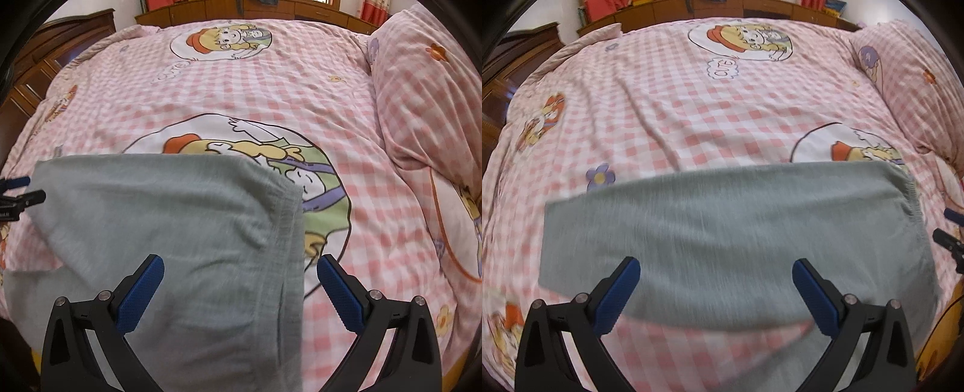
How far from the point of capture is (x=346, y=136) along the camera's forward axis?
23.9 cm

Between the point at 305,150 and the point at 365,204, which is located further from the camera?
the point at 305,150

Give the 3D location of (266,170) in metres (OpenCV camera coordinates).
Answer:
(0.028, -0.036, 0.204)

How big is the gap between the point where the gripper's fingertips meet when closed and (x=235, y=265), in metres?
0.048

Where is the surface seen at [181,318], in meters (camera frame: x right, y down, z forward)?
(-0.057, 0.109, 0.145)

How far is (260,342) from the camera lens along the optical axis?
12.7 centimetres

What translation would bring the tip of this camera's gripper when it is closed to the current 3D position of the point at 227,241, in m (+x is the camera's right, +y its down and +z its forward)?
(-0.015, 0.002, 0.054)

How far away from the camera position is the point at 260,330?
0.132 metres

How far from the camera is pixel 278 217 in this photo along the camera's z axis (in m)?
0.185

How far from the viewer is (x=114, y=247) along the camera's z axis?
17.4 centimetres

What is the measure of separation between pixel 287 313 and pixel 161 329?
12.1cm

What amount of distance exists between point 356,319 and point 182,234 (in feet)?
0.568

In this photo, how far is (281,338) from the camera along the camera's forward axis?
129mm

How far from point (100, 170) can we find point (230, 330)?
11.75 inches

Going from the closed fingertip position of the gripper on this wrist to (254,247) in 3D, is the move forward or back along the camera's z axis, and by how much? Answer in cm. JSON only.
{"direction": "forward", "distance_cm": 5.0}

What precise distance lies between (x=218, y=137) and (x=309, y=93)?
0.219 m

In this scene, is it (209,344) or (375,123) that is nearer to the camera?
(209,344)

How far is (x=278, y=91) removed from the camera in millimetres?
312

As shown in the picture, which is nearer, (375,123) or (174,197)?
(174,197)

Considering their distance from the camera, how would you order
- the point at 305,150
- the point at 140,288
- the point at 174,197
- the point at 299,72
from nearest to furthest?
the point at 140,288 < the point at 174,197 < the point at 305,150 < the point at 299,72

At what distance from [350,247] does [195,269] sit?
163mm

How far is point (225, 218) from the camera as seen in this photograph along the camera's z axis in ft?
0.642

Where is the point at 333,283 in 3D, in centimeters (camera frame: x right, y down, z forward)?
(4.7, 4.1, 7.9)

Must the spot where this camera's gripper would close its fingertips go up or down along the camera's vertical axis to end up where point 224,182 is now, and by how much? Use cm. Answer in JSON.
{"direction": "up", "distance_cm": 6.1}

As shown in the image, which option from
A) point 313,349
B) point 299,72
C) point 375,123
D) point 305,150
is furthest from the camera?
point 299,72

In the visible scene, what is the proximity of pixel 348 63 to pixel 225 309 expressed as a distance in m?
0.726

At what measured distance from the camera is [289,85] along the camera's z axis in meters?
0.326
